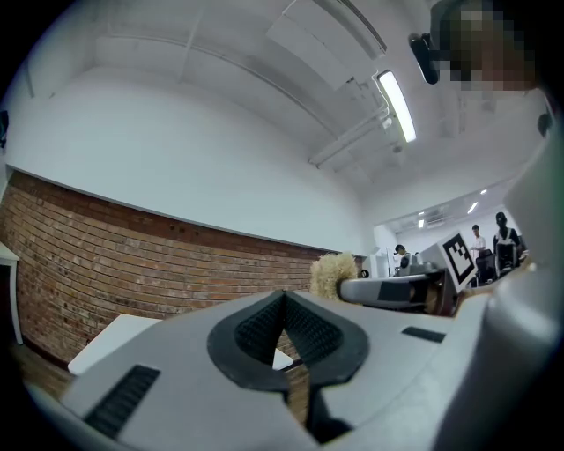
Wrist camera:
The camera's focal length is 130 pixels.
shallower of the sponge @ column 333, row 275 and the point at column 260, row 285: the sponge @ column 333, row 275
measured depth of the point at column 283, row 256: 4.7 ft
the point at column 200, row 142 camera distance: 3.3 ft
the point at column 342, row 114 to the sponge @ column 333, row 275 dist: 8.3 ft
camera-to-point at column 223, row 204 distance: 3.4 ft
